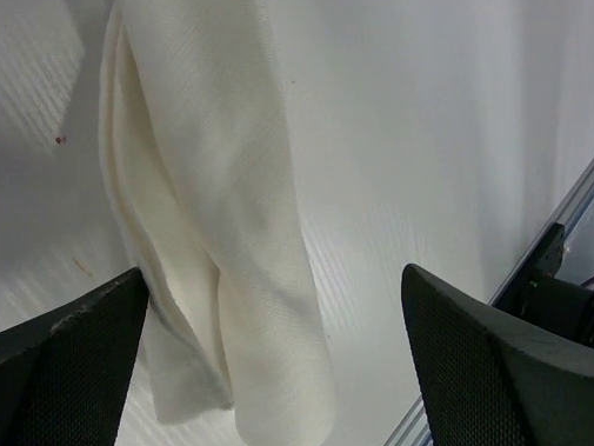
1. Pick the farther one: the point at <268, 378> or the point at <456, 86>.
Farther: the point at <456, 86>
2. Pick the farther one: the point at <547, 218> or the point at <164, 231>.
Farther: the point at <547, 218>
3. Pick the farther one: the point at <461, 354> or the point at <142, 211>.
Farther: the point at <142, 211>
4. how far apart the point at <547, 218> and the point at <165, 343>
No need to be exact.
Somewhere around 50 cm.
